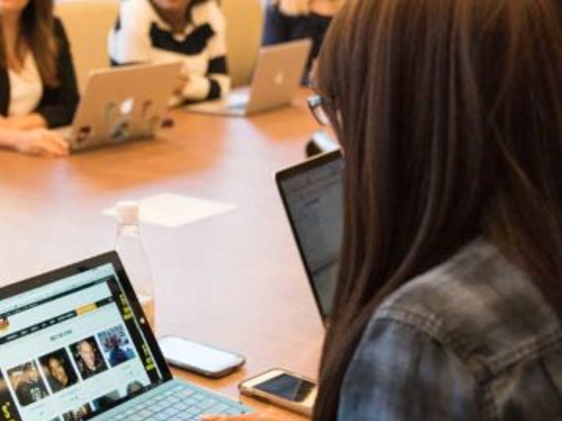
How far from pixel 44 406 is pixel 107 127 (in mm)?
1901

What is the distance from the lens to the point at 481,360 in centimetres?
101

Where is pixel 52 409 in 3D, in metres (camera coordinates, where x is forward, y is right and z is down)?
(1.49, -0.28, 0.25)

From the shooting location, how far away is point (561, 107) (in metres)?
1.06

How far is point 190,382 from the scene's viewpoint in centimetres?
168

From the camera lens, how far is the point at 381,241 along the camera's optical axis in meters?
1.10

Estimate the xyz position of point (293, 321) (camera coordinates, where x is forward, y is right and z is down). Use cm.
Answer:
(197, 2, 18)

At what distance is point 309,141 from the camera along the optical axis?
10.9 ft

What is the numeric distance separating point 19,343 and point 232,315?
562mm

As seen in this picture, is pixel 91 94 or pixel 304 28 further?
pixel 304 28

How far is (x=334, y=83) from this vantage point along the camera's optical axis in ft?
3.71

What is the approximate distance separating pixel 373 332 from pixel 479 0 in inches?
11.6

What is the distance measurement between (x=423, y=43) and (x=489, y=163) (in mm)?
118

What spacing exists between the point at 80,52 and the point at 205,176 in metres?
1.83

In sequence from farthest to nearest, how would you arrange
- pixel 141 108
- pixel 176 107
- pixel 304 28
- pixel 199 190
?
1. pixel 304 28
2. pixel 176 107
3. pixel 141 108
4. pixel 199 190

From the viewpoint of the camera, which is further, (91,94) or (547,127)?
(91,94)

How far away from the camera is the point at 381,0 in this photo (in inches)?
42.3

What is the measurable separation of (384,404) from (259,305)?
3.37 ft

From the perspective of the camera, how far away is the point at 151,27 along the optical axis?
4.21 metres

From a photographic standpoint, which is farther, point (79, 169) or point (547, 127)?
point (79, 169)

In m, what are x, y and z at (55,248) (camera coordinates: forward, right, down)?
(2.36, -0.44, 0.07)

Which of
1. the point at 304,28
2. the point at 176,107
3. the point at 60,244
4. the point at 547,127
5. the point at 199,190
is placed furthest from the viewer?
the point at 304,28

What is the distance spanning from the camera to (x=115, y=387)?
1.57 meters
